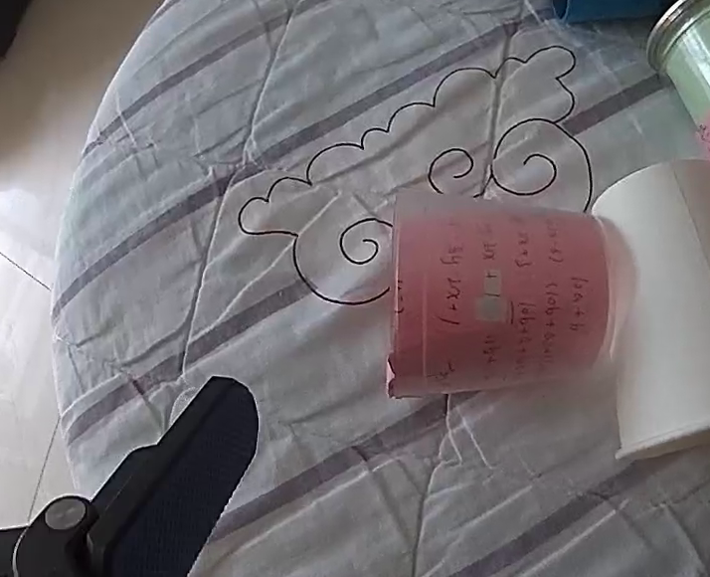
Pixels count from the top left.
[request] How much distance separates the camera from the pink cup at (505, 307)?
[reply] 17.4 cm
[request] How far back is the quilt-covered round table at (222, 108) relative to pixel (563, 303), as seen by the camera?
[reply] 10.6 cm
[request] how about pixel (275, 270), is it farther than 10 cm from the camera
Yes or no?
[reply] yes
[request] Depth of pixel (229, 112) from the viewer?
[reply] 27.7 cm
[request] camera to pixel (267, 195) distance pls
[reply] 26.1 cm
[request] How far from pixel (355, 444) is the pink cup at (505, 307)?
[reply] 8.8 cm
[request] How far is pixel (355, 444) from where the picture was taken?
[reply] 22.9 cm
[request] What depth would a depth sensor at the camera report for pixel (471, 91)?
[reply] 25.3 cm
